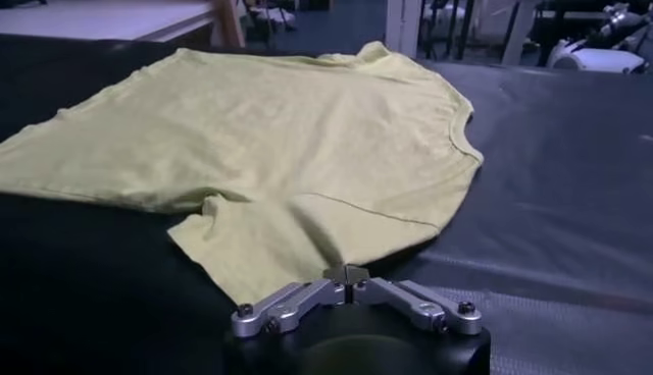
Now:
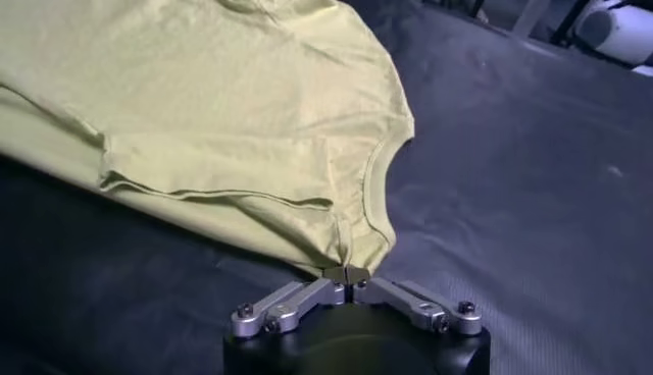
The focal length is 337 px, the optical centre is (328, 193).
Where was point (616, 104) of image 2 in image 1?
[621, 97]
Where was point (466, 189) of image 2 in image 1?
[528, 171]
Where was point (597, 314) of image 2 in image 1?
out of view
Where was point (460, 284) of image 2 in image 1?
[556, 235]
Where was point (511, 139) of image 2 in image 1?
[547, 133]
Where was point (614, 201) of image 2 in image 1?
out of view
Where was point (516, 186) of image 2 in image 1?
[568, 163]
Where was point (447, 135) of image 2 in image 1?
[494, 139]
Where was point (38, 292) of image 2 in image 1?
[220, 292]
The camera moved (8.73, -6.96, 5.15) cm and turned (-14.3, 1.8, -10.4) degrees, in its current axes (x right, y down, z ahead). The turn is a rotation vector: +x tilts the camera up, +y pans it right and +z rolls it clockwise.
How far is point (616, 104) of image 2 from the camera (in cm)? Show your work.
Same point in image 1: (621, 97)
Lens distortion: small
Without the rotation = (621, 97) rotated by (14.3, -1.8, 10.4) degrees = (648, 62)
Parallax in y = 62 - 104 = -42 px
Pixels from centre = 62 - 193 = -131 px
Depth = (focal length * move down - pixels from centre * move ahead) / parallax = (337 * (-6.96) - (-131) * 5.15) / (-42) = (-2345.52 - (-674.65)) / (-42) = -1670.87 / (-42) = 39.8 cm
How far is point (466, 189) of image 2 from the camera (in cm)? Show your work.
Same point in image 1: (528, 171)
Lens distortion: small
Without the rotation = (528, 171) rotated by (14.3, -1.8, 10.4) degrees = (529, 122)
Parallax in y = 122 - 189 = -67 px
Pixels from centre = 122 - 193 = -71 px
Depth = (focal length * move down - pixels from centre * move ahead) / parallax = (337 * (-6.96) - (-71) * 5.15) / (-67) = (-2345.52 - (-365.65)) / (-67) = -1979.87 / (-67) = 29.6 cm
